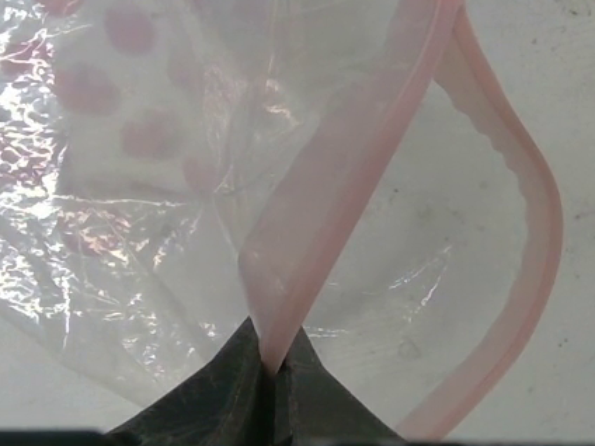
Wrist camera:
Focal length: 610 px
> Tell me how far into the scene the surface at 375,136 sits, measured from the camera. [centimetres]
31.4 cm
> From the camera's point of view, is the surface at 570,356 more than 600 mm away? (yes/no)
no
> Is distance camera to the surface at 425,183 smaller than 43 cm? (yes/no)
yes
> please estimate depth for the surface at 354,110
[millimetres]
314 mm
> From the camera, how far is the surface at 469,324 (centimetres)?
32.3 cm
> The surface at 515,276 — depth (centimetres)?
32.1 cm
